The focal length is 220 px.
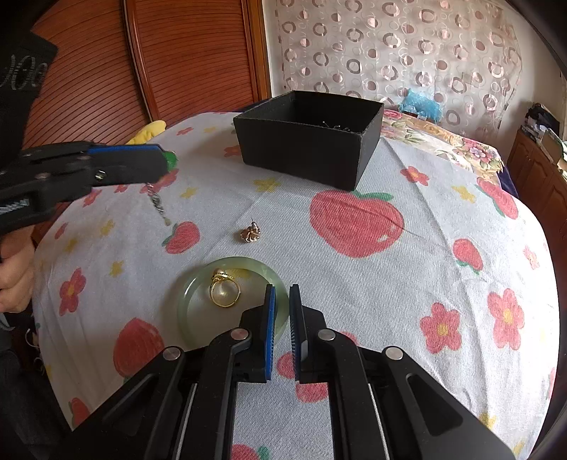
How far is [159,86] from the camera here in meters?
0.634

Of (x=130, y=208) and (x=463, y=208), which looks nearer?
(x=463, y=208)

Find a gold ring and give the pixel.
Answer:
(225, 290)

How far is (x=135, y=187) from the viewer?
236 mm

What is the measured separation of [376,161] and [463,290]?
6.50 inches

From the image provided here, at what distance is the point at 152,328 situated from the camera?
0.118 metres

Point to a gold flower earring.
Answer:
[251, 234]

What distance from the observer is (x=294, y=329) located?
8.4 centimetres

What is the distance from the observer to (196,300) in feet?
0.431

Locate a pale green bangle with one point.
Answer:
(188, 294)

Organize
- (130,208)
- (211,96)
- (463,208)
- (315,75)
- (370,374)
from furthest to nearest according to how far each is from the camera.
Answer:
(315,75)
(211,96)
(130,208)
(463,208)
(370,374)

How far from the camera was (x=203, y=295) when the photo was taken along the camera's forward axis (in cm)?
13.3

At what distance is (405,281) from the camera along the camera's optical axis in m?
0.126

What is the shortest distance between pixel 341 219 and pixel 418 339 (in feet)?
0.345

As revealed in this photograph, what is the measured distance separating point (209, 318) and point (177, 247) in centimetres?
7.0

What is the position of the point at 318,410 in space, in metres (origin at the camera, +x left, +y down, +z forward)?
(-0.018, 0.088, 0.084)

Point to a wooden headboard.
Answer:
(177,60)

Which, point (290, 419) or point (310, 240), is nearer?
point (290, 419)

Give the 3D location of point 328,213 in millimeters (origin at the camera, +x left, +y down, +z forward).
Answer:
(-37, -20, 171)

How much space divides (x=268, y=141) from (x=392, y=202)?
127mm

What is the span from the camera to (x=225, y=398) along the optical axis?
4.9 cm
